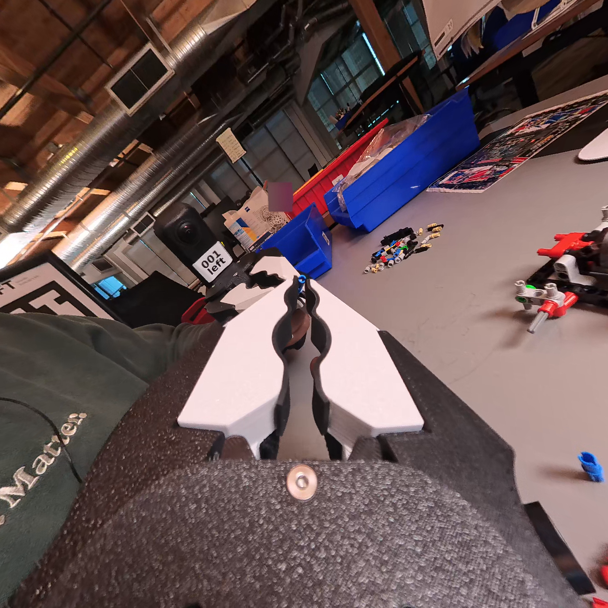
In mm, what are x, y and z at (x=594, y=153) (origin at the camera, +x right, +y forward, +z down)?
(291, 255, -151)

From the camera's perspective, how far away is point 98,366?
0.304 metres

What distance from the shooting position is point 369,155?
0.633 meters

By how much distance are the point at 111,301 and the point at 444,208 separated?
1219mm

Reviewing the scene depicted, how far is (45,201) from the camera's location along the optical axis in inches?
124.51

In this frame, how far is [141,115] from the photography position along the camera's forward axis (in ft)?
10.177

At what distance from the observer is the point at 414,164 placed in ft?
1.601

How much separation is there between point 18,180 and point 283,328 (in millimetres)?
5096

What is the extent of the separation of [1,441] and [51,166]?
14.175 feet

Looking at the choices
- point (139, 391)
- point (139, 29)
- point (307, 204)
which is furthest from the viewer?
point (139, 29)

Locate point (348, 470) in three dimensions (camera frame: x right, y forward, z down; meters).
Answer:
(0.009, 0.051, 0.033)

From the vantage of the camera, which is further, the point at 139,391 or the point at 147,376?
the point at 147,376

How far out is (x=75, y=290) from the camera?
0.673 metres

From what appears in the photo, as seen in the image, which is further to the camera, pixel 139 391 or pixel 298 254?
pixel 298 254

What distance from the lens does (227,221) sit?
1.201m

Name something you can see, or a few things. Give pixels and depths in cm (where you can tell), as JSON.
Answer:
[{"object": "red bin", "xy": [329, 184]}, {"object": "printed sheet", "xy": [526, 141], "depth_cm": 38.0}]

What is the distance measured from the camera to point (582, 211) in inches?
8.52

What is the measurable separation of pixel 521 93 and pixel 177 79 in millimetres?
3469
